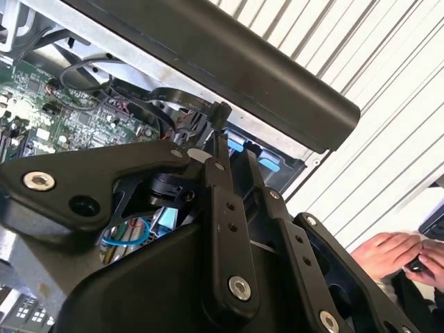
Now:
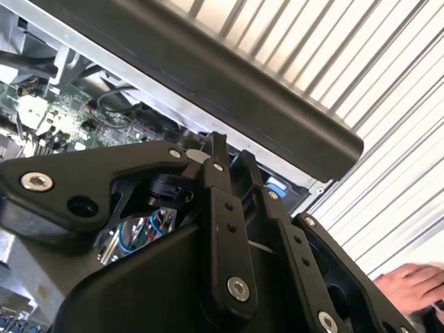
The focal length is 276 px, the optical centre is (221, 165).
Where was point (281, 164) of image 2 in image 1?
[275, 136]
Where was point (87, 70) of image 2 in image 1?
[44, 38]
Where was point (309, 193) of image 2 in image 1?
[305, 166]
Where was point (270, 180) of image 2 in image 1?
[262, 155]
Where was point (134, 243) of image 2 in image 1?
[113, 235]
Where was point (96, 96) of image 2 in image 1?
[56, 73]
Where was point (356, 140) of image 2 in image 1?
[352, 106]
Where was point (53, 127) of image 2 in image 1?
[8, 113]
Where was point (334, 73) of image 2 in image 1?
[315, 43]
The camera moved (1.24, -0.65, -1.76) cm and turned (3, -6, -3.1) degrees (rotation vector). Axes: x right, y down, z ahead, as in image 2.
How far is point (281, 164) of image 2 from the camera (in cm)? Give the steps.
Match in image 1: (275, 136)
Lens distortion: small
Without the rotation = (275, 136) rotated by (-3, 6, 3.1) degrees = (307, 154)
Disparity in x = 307 - 281 = 26 px
Pixels from centre = 307 - 221 = 86 px
Depth = (focal length × move right - pixels from centre × move ahead) / disparity = (276 × 1.24 - 86 × (-1.76)) / 26 = (342.24 - (-151.36)) / 26 = 493.6 / 26 = 19.0 cm
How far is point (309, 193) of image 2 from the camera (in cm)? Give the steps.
Match in image 1: (305, 166)
Lens distortion: small
Without the rotation = (305, 166) rotated by (-3, 6, 3.1) degrees = (337, 186)
Disparity in x = 337 - 309 = 28 px
Pixels from centre = 337 - 221 = 116 px
Depth = (focal length × move right - pixels from centre × move ahead) / disparity = (276 × 1.24 - 116 × (-1.76)) / 28 = (342.24 - (-204.16)) / 28 = 546.4 / 28 = 19.5 cm
